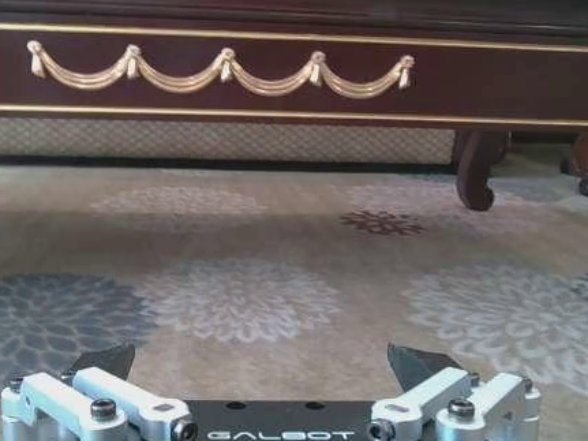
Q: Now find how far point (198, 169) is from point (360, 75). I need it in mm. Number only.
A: 1234
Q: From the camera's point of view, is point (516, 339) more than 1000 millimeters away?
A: no
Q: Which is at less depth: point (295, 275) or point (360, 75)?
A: point (360, 75)
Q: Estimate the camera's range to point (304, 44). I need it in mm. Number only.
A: 641
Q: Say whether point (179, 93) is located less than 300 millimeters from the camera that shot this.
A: no
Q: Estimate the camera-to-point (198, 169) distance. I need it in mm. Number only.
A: 1830
